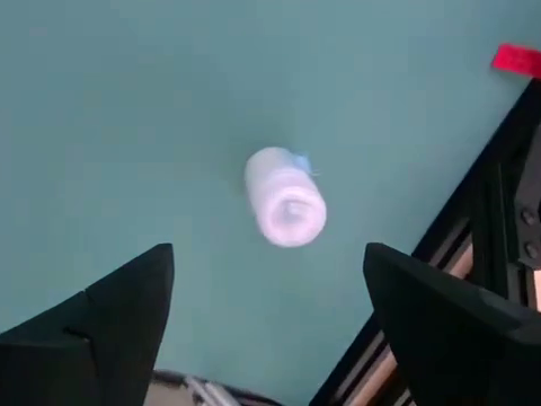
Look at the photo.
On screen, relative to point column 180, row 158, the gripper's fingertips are lower.
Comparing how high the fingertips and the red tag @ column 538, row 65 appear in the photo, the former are lower.
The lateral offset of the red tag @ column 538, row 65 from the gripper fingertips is 14.2cm right.
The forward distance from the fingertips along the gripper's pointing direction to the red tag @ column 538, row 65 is 10.6cm.
